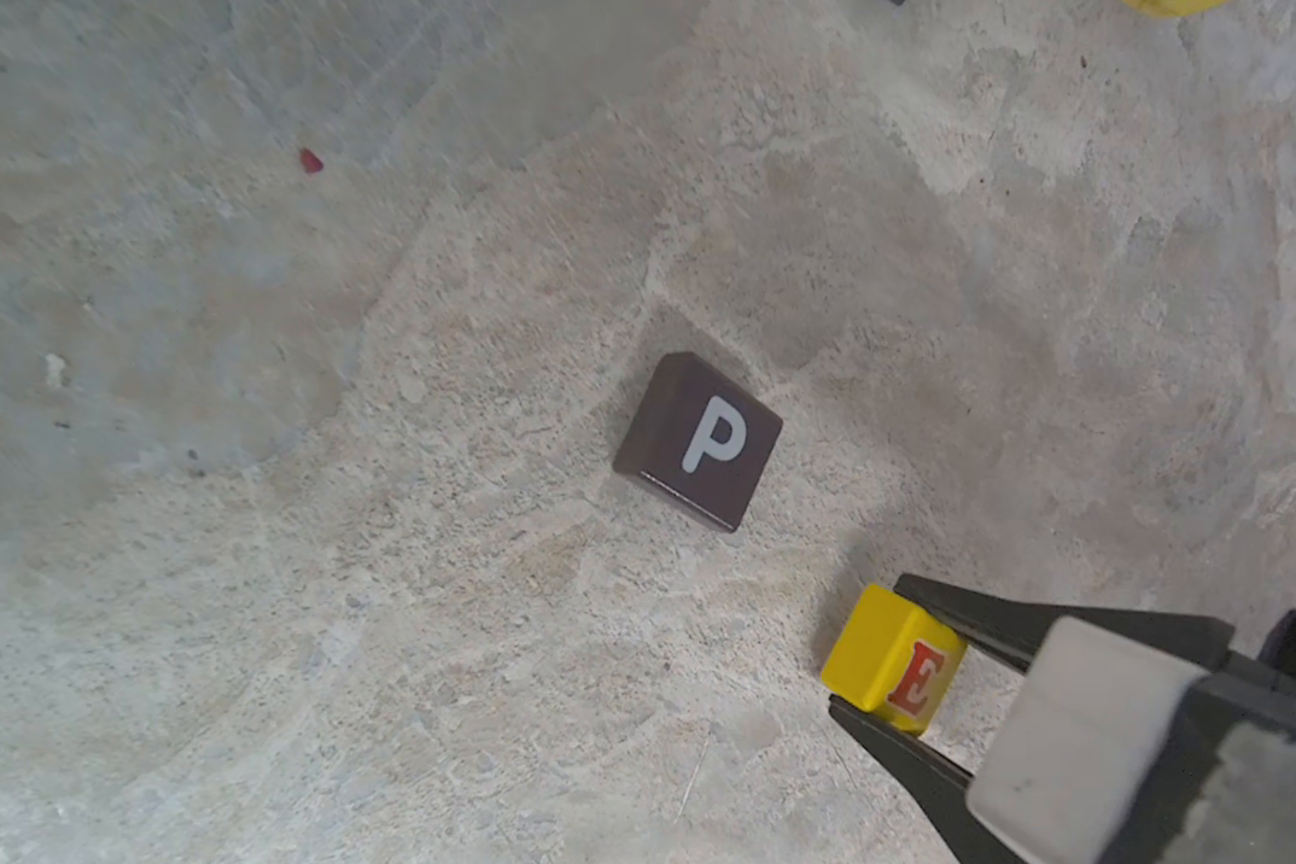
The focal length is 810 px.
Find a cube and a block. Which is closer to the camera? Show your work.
Cube: at (894, 661), depth: about 20.3 cm
Block: at (701, 435), depth: about 18.2 cm
Depths: 18.2 < 20.3
Answer: block
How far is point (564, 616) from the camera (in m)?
0.186
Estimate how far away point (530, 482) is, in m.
0.178
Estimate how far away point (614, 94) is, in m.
0.174
